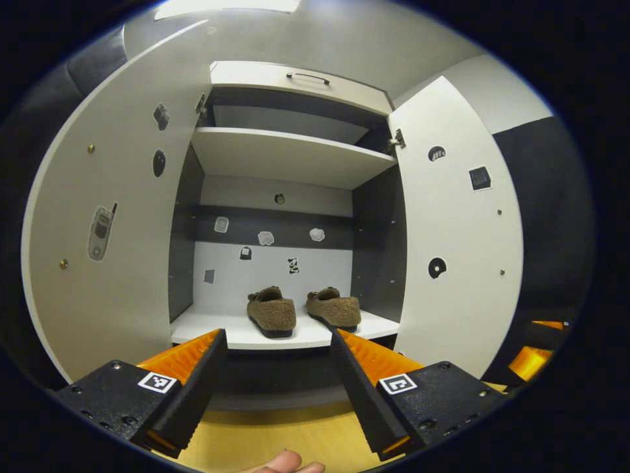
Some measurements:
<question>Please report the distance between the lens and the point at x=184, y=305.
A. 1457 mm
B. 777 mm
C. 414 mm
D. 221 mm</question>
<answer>C</answer>
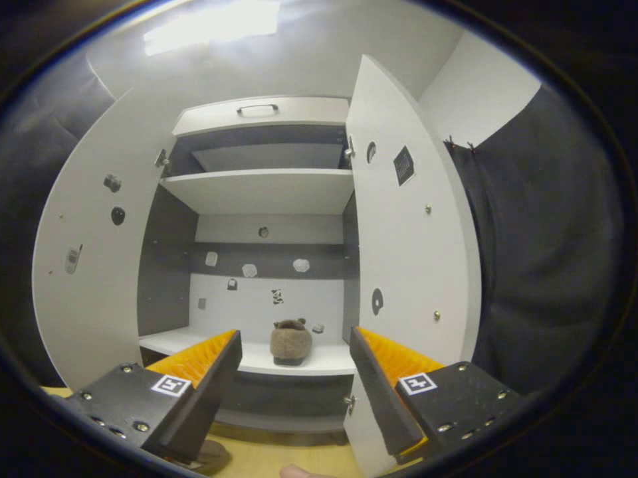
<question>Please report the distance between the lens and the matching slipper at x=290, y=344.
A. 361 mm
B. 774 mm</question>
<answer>A</answer>
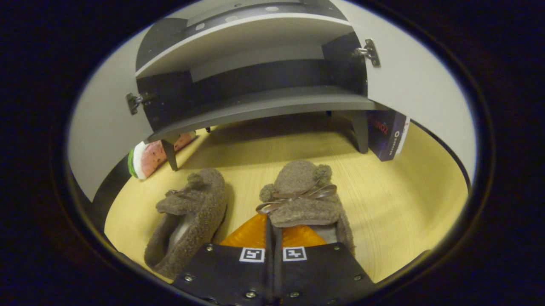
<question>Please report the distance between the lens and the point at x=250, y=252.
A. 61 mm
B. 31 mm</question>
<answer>A</answer>
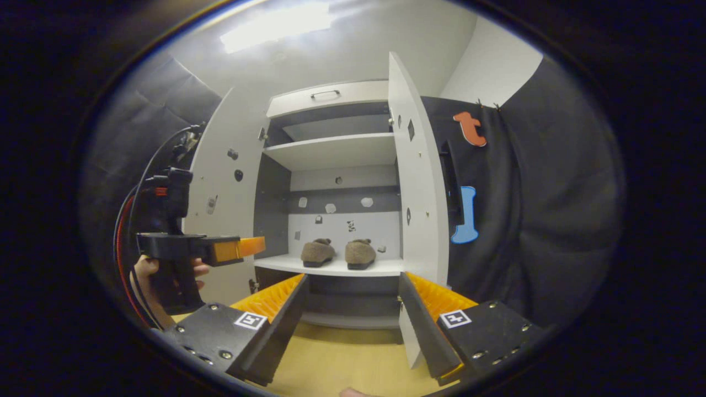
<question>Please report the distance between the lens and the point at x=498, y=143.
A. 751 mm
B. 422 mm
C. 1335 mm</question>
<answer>A</answer>
